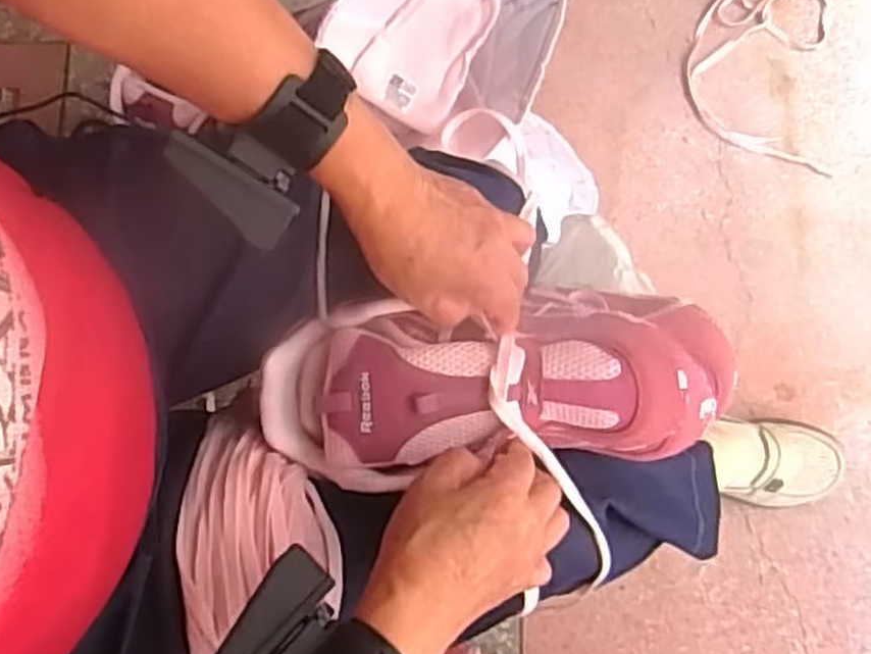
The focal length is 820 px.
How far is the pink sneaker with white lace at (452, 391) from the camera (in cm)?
51.0
